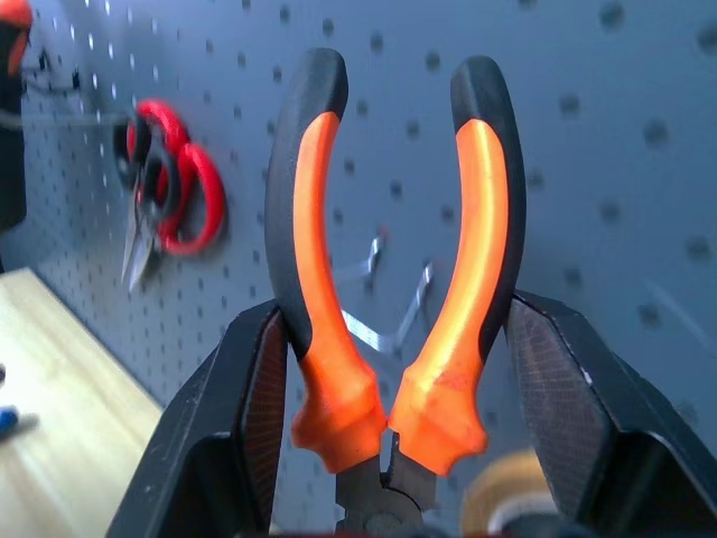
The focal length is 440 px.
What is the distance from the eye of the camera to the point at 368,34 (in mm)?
174

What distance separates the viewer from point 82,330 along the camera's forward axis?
474mm

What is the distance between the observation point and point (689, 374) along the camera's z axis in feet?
0.470

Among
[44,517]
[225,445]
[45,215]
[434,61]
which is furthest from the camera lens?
[45,215]

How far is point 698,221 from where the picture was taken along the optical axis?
0.129 metres

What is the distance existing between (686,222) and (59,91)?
1.388 feet

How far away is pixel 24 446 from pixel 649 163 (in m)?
0.462

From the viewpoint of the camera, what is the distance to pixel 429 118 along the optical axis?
0.169 metres

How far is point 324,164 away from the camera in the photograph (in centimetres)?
9.0

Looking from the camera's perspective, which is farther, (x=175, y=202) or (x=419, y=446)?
(x=175, y=202)

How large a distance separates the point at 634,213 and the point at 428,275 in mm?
78

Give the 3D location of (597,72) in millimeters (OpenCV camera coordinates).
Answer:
(74, -60, 133)

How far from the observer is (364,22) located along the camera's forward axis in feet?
0.568

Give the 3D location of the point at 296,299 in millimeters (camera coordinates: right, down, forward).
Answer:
(-11, 6, 87)

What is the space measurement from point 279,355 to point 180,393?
0.076 ft

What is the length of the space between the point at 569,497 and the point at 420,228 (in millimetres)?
126

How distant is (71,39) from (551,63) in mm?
340

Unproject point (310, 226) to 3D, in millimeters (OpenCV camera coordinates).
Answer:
(-8, -8, 88)

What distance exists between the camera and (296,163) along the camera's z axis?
0.289 ft

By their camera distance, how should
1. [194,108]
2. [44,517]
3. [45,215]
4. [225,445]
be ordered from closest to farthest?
[225,445], [194,108], [44,517], [45,215]

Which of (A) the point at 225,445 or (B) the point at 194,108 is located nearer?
(A) the point at 225,445

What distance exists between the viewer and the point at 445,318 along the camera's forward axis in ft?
0.293

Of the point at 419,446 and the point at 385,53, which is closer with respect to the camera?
the point at 419,446
